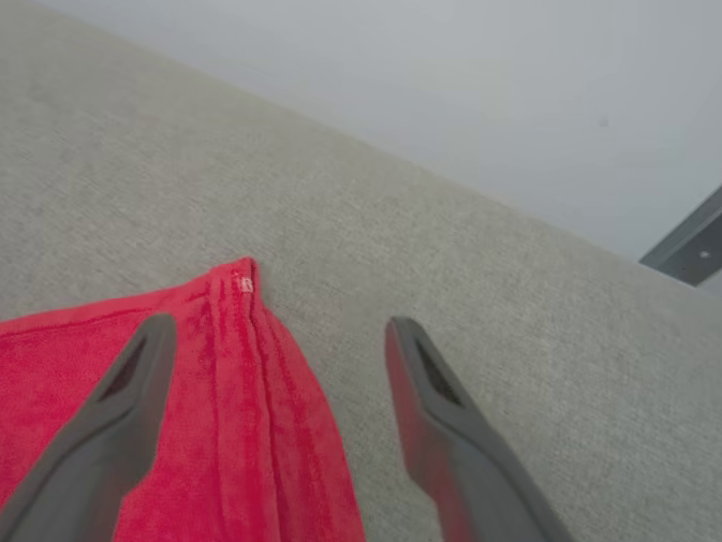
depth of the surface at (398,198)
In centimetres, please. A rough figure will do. Roughly 32 centimetres from the viewpoint.
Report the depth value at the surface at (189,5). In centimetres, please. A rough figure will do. The depth is 49 centimetres.
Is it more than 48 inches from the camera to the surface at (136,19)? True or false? false
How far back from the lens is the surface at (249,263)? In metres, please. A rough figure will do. Around 0.26 metres.
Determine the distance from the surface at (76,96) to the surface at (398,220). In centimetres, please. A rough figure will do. I'd say 22 centimetres.
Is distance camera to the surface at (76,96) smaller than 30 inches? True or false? true
